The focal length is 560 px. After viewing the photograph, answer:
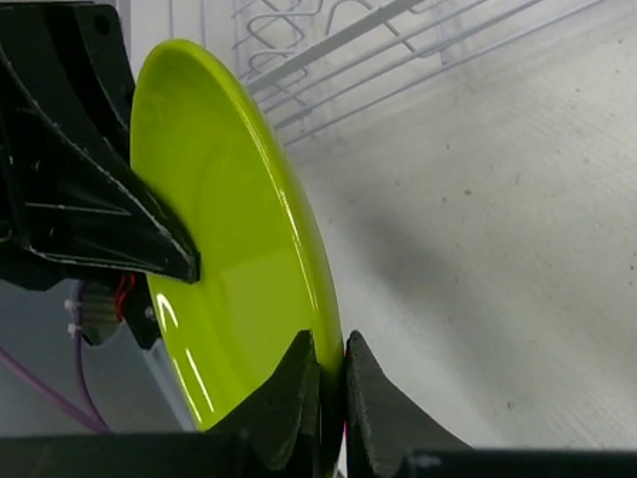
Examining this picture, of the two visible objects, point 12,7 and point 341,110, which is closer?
point 12,7

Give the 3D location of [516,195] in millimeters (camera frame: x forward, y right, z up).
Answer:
(308, 110, 24)

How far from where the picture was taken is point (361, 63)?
0.391 metres

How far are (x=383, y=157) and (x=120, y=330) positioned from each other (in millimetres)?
307

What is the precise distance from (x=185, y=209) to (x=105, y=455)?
18.6 cm

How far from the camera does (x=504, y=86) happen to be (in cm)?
32.2

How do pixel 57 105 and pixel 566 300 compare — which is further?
pixel 566 300

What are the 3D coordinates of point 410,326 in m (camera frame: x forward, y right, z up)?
(0.337, 0.056, -0.053)

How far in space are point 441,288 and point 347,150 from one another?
0.120 metres

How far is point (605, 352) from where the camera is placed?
0.268m

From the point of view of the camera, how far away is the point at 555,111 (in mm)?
301

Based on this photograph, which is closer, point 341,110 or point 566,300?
point 566,300

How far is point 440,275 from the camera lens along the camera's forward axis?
0.330 metres

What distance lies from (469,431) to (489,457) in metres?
0.295

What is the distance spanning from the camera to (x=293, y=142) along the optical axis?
0.420m

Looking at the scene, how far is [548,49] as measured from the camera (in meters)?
0.309

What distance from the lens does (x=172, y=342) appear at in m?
0.233

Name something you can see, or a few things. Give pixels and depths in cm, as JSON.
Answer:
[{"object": "plate", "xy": [233, 235], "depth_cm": 19.1}, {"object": "table", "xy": [582, 263], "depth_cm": 28.0}]
